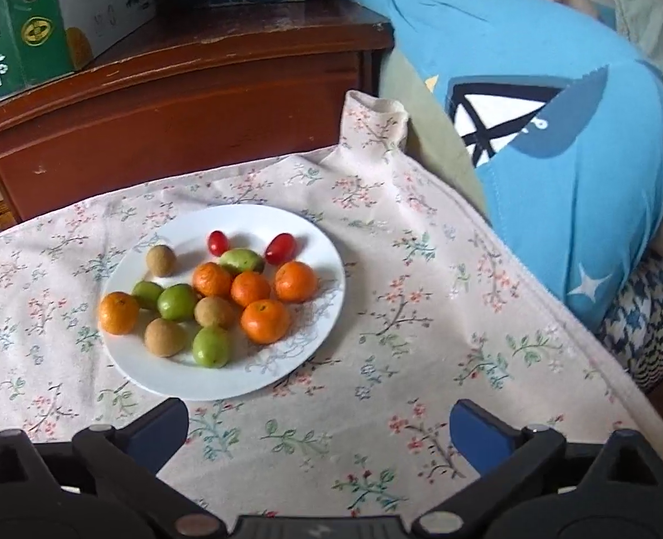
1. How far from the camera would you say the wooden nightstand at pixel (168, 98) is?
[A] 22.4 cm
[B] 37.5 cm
B
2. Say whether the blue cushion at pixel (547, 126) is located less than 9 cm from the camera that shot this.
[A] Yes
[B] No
B
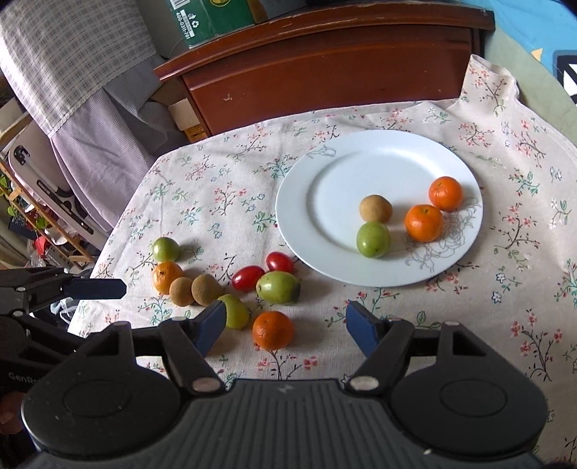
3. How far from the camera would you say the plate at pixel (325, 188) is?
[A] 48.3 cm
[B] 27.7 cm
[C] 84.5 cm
B
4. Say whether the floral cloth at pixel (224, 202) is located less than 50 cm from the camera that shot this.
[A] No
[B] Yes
B
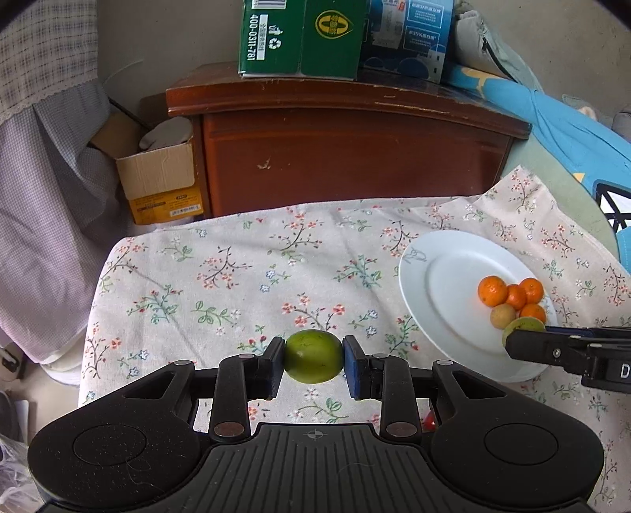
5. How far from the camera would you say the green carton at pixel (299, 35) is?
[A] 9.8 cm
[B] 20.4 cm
B
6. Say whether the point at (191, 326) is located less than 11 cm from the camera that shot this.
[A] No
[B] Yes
A
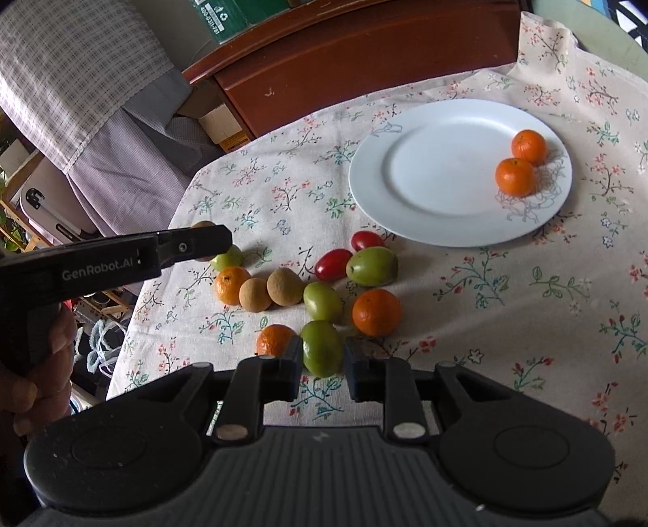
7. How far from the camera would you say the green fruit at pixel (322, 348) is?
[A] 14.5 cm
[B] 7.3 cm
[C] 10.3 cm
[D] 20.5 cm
A
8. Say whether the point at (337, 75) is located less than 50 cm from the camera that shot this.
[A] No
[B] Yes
B
